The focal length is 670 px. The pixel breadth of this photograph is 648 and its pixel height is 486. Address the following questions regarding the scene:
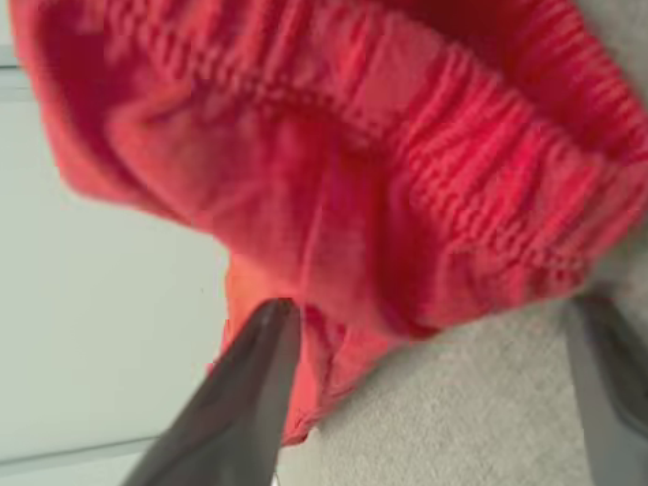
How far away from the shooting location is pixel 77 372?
1.192 meters

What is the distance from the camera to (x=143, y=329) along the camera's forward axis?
1148 millimetres

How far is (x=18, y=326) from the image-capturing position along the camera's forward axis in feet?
3.520

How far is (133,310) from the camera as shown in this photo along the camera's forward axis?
3.626ft

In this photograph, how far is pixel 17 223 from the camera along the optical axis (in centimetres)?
93.0

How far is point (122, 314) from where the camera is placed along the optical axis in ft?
3.639

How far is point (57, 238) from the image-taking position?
965 mm

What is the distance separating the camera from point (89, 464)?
133.9 centimetres

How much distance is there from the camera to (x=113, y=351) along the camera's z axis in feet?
3.854
